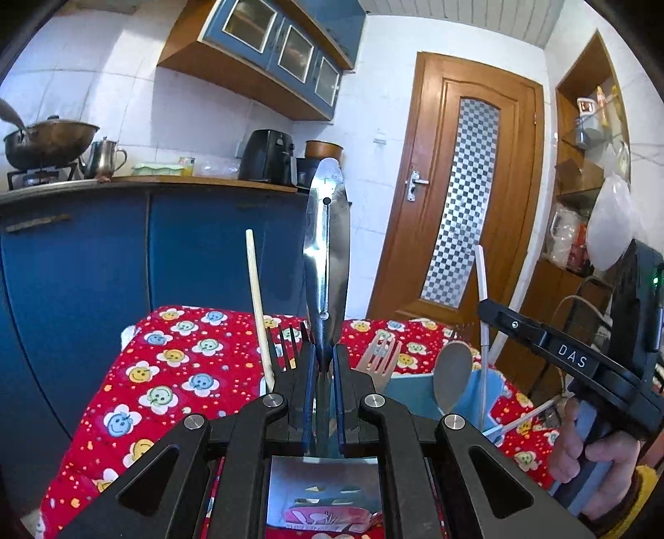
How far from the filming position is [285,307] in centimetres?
125.7

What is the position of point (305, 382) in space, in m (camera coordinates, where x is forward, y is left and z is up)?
(0.089, 0.008, -0.036)

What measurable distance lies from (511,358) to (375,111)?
5.531 ft

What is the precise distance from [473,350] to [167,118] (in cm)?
132.5

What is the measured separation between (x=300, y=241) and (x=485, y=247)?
104.2 centimetres

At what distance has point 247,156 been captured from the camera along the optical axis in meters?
1.098

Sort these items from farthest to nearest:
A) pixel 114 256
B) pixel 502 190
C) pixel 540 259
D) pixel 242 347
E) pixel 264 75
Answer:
pixel 502 190
pixel 540 259
pixel 264 75
pixel 114 256
pixel 242 347

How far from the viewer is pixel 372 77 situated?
1.255 m

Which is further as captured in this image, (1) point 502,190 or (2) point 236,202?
(1) point 502,190

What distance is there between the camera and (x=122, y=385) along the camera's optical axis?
0.626ft

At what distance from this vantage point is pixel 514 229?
3.810 feet

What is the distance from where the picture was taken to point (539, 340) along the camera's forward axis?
109mm

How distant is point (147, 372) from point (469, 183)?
1.567m

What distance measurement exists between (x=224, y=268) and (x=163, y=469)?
0.793 meters

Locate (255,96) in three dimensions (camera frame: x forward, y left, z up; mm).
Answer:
(1090, 386, 1030)

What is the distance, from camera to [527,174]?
103.9 cm

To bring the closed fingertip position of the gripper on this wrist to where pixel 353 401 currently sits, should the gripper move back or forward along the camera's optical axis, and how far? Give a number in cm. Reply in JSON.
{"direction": "back", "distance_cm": 5.1}

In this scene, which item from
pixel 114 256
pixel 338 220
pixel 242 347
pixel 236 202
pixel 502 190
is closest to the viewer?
pixel 338 220

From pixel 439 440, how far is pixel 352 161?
163.5cm

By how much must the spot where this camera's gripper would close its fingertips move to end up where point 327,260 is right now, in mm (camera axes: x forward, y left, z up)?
(-16, -1, 46)

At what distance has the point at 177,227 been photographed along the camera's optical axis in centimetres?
56.4

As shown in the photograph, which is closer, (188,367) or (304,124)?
(188,367)

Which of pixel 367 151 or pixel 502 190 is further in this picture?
pixel 367 151

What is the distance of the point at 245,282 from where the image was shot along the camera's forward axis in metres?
0.902

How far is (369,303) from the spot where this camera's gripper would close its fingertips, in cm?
151.9

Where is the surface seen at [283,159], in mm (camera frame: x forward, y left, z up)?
(1107, 204, 592)

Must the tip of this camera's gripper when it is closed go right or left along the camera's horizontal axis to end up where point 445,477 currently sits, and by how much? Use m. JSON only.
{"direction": "right", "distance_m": 0.033}
